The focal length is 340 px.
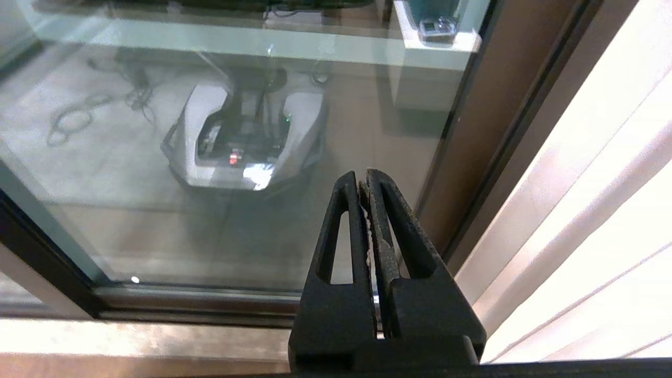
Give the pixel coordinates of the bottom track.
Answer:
[199,300]

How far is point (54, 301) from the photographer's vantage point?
106.4cm
